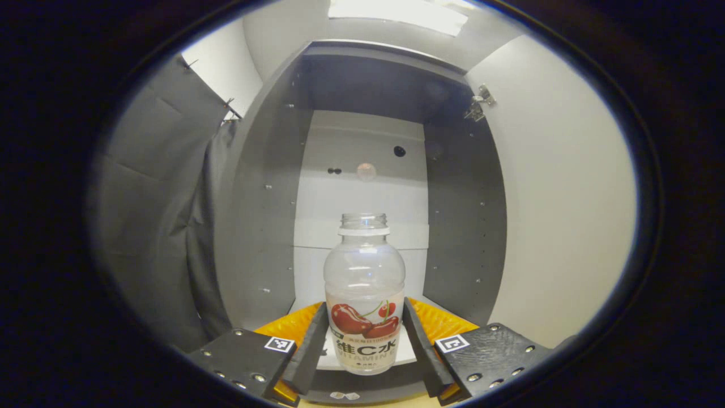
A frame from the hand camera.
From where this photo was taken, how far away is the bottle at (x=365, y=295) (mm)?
Somewhere near 100 mm.

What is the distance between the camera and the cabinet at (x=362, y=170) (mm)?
Somewhere near 495 mm.

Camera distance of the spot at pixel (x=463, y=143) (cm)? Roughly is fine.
The camera is 34 cm from the spot at pixel (x=463, y=143).

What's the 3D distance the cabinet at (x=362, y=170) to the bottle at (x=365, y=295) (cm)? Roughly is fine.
About 43 cm, straight-line.

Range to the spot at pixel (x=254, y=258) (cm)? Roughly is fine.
Around 19 cm.

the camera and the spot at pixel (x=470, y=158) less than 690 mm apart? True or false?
true

